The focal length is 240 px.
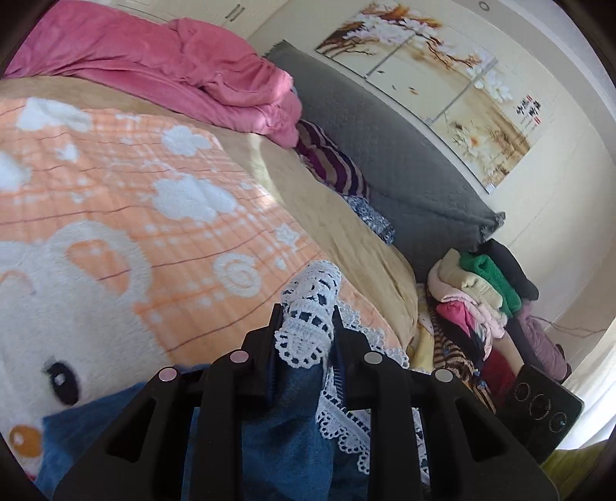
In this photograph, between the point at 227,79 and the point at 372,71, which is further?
the point at 372,71

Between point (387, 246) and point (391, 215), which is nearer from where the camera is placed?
point (387, 246)

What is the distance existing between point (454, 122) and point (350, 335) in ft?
5.536

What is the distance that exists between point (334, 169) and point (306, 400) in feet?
3.520

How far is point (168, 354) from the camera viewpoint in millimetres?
150

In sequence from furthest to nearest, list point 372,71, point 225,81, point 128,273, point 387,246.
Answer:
point 372,71 > point 387,246 > point 225,81 > point 128,273

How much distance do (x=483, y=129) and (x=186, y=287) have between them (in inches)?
69.10

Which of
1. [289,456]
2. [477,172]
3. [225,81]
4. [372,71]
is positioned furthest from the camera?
[372,71]

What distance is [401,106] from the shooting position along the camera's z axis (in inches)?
51.17

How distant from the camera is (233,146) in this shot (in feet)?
1.869

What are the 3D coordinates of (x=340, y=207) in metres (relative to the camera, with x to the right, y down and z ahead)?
(0.136, -0.177, 0.896)

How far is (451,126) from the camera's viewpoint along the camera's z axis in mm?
1170

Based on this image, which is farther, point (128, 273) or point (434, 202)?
point (434, 202)

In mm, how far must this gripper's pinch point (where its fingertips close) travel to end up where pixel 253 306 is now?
138

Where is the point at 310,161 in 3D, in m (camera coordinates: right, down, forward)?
(0.020, -0.427, 1.040)

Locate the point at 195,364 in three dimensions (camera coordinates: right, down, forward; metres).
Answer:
(-0.089, 0.089, 0.161)

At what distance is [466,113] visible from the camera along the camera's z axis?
1.086 metres

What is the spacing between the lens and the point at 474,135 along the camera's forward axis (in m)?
1.101

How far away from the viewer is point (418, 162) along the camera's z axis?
116.5 cm

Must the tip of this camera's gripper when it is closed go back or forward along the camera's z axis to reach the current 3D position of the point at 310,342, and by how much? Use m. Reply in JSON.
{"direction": "back", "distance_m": 0.049}

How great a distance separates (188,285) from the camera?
20.9 cm

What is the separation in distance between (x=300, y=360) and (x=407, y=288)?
0.770 metres

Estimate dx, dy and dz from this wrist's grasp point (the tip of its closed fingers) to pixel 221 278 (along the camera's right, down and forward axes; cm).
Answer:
(-9.3, -0.8, 11.8)

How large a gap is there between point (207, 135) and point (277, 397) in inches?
21.38

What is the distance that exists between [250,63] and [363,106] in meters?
0.906

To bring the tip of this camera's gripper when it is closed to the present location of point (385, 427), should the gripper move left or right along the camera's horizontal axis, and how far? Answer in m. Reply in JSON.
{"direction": "right", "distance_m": 0.020}

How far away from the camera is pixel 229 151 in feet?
1.720
